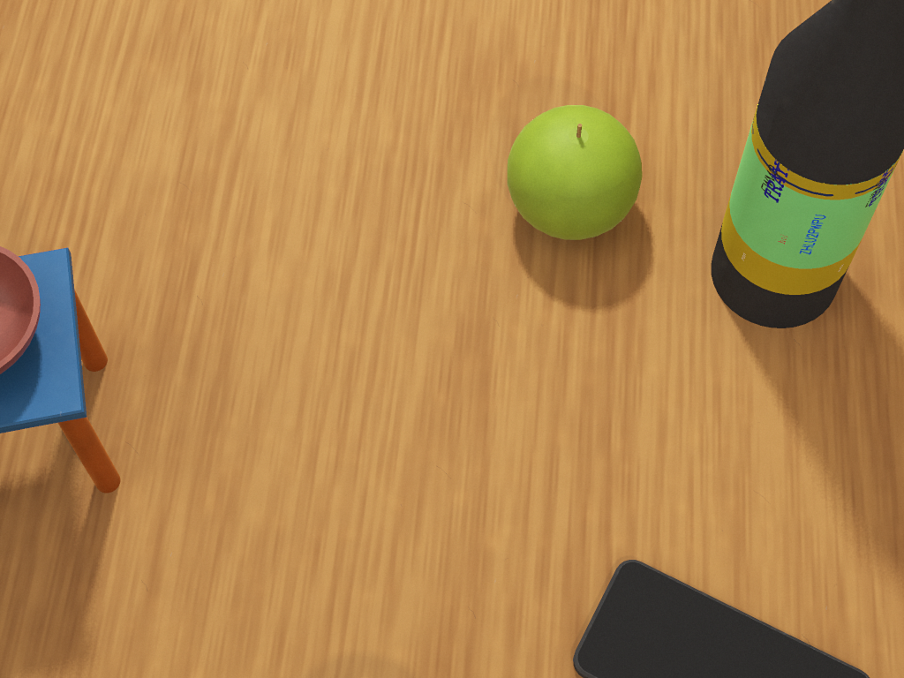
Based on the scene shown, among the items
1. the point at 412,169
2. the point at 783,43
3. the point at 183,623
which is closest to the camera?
the point at 783,43

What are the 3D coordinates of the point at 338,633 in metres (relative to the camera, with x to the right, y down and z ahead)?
(-0.060, 0.156, 0.756)

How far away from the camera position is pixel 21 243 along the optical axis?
2.858 feet

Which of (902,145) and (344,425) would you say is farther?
(344,425)

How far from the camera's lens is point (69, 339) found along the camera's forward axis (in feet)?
2.353

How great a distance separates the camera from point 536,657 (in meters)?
0.750

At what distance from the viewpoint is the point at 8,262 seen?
0.714m

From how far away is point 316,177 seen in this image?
2.928ft

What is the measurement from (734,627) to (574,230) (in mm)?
242

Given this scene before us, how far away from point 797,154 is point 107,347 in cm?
40.7

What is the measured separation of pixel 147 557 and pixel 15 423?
122mm

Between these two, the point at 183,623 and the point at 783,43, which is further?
the point at 183,623

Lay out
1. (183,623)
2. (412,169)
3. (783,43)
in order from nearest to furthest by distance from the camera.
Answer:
(783,43) < (183,623) < (412,169)

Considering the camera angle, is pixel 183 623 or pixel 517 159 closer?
pixel 183 623

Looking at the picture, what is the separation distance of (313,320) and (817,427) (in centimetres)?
29.7

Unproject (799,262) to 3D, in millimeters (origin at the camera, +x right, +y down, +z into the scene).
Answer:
(188, -41, 774)

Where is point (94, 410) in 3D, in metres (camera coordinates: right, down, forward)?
(-0.205, 0.041, 0.818)

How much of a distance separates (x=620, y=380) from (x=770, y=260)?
0.111 metres

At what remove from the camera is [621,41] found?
941 millimetres

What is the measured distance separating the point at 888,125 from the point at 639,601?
27.4 cm

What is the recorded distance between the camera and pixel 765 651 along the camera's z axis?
29.22 inches

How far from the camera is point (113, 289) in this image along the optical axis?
855 mm

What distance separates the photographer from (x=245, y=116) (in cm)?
91.5
